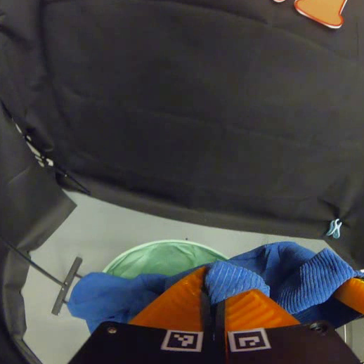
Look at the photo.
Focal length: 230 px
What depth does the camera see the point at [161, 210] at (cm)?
103.9 cm
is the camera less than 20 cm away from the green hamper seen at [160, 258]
No
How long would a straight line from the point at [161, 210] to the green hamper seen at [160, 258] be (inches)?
18.6 in
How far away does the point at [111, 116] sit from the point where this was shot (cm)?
67.0 cm
